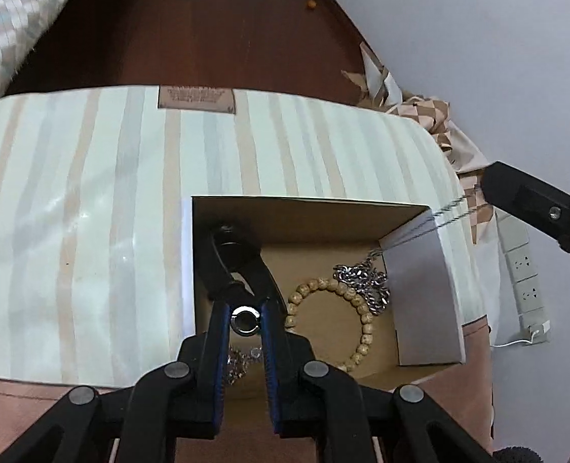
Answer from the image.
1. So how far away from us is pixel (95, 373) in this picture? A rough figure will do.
It's roughly 0.16 meters from the lens.
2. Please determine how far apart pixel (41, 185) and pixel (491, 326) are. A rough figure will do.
About 0.85 meters, straight-line.
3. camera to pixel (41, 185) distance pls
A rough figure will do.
About 0.18 meters from the camera.
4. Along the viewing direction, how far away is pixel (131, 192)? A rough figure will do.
0.21 meters.
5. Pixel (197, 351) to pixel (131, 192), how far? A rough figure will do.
They're about 0.16 meters apart.
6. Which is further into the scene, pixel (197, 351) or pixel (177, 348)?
Pixel (177, 348) is further.
